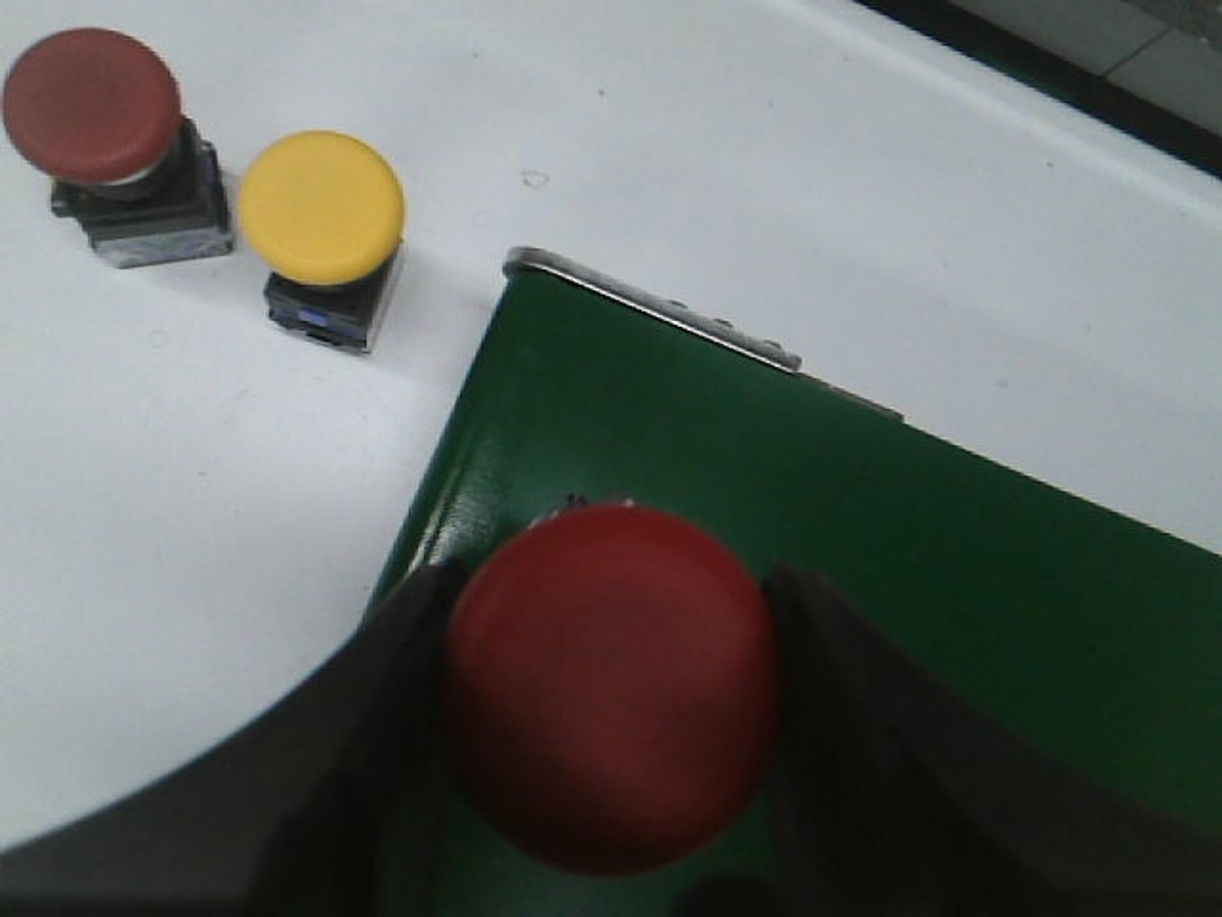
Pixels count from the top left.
From the viewpoint of someone looking back toward the camera, is the yellow-capped button at (319, 201) right of the round red button cap at (613, 692)? Answer: yes
A horizontal scan of the image sees the yellow-capped button at (319, 201) before the round red button cap at (613, 692). At which edge, left or right, does the scan finish? Answer: right
Flicking between left and right images of a stereo camera here, which would appear to jump more: the round red button cap at (613, 692) or the yellow-capped button at (319, 201)? Answer: the round red button cap
